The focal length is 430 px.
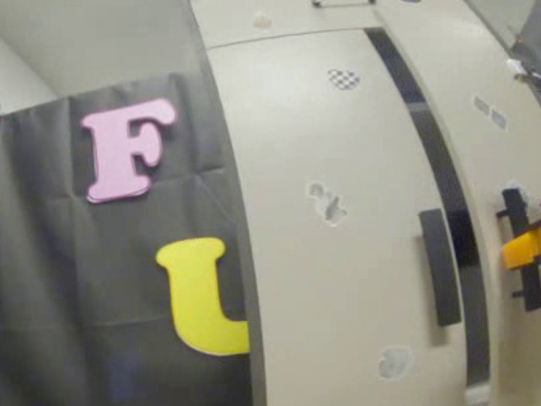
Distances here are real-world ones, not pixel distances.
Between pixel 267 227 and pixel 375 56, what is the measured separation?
0.38 metres

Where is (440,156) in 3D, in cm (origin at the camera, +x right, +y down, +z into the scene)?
(26.1, -8.1, 58.9)

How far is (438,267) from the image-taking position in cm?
50.3

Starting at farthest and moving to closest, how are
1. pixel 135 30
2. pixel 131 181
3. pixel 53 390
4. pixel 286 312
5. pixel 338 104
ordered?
pixel 135 30 → pixel 131 181 → pixel 53 390 → pixel 338 104 → pixel 286 312

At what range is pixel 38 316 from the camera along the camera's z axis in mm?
996

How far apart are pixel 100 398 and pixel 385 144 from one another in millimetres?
993

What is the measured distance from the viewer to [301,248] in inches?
21.72

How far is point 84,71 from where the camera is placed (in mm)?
2818

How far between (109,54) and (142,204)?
209.7 centimetres

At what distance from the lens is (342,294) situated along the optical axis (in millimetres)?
531

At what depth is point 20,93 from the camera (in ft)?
7.26

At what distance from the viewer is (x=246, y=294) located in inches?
21.07

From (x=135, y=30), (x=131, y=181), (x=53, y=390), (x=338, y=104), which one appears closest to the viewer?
(x=338, y=104)

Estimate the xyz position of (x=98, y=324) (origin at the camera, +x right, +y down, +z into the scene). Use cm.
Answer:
(-45.7, 38.0, 102.9)

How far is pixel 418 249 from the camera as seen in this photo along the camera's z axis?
1.793 ft

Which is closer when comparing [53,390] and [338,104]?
[338,104]

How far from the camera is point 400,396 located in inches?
19.17

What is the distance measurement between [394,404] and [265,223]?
32.7cm

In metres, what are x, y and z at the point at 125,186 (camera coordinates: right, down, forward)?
(-0.430, -0.059, 1.196)

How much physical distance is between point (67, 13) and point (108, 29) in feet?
1.03

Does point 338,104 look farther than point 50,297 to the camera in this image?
No

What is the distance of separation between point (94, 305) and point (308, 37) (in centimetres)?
93.1

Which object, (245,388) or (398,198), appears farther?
(245,388)
